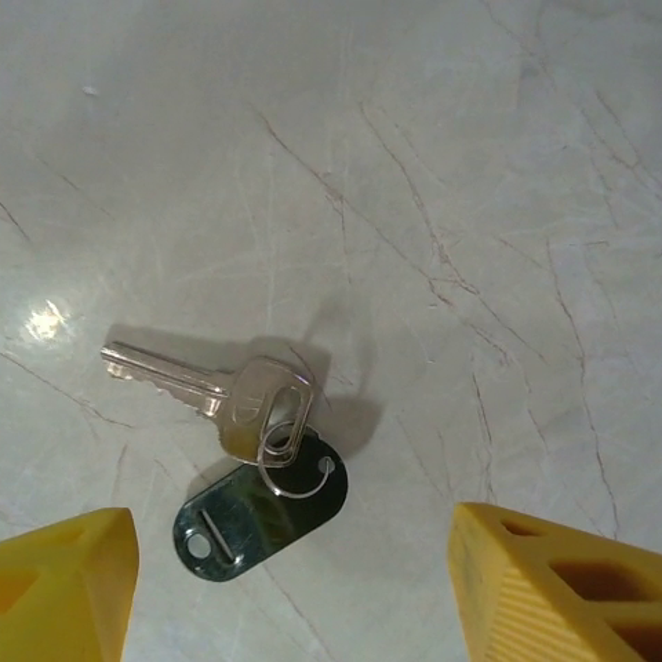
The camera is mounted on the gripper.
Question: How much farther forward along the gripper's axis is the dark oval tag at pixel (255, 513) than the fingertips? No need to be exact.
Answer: Approximately 3 cm

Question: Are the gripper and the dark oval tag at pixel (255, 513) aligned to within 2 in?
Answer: Yes

